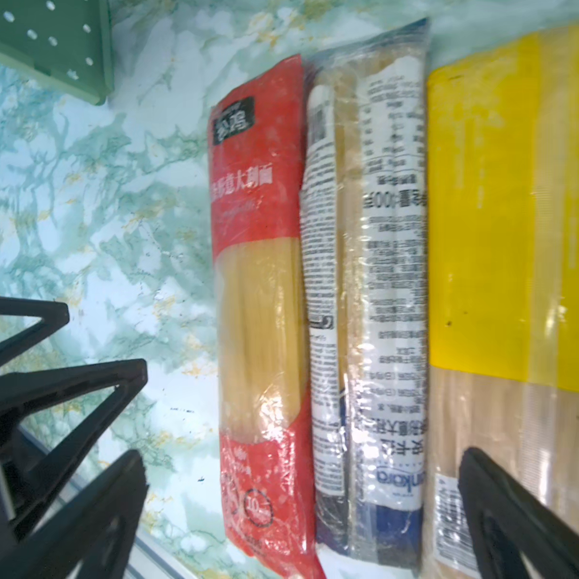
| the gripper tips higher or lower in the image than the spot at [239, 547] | higher |
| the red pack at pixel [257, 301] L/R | left |
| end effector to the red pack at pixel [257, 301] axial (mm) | 100 |
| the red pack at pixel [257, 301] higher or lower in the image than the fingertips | higher |
